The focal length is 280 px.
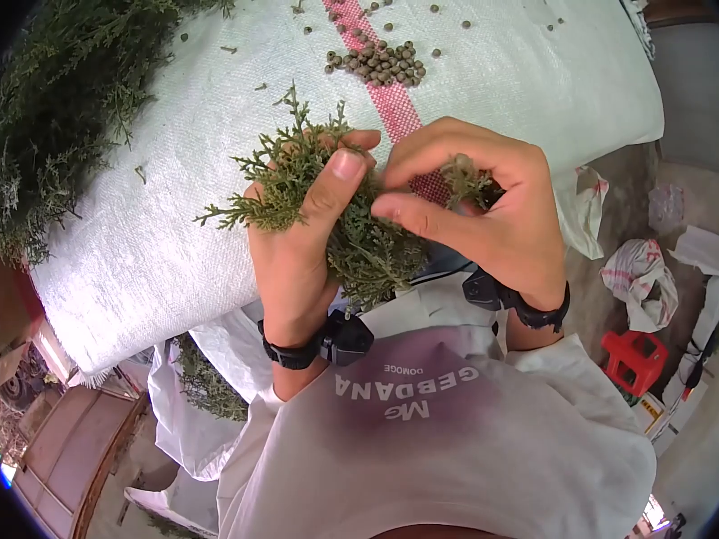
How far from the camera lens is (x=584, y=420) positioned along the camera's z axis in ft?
0.488

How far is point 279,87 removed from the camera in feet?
0.587

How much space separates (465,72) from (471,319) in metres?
0.316

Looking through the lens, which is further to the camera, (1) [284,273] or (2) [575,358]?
(2) [575,358]

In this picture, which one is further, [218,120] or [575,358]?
[575,358]

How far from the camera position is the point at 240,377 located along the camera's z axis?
386 millimetres

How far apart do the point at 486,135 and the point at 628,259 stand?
5.309 feet

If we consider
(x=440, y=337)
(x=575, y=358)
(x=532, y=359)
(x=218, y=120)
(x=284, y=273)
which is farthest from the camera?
(x=440, y=337)

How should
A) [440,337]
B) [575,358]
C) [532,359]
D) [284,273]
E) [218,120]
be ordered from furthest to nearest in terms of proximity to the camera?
[440,337]
[532,359]
[575,358]
[218,120]
[284,273]

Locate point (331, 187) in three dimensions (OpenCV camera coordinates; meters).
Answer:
(-0.013, -0.038, 0.124)

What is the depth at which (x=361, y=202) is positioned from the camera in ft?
0.503

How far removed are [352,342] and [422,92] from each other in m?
0.209

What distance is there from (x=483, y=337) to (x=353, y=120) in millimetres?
321

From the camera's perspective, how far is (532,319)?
0.646 feet

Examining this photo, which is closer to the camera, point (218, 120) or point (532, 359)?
point (218, 120)

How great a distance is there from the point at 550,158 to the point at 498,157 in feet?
0.512

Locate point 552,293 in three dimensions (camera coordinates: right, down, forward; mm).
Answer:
(132, 17, 155)

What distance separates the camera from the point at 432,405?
0.244 metres

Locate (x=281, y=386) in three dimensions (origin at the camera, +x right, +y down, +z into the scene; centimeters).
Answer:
(-8.8, 13.1, 28.0)

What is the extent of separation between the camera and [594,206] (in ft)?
1.553

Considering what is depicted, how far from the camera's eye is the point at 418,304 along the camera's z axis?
357 mm

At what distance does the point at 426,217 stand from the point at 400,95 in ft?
0.397

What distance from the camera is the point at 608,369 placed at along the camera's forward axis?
49.76 inches
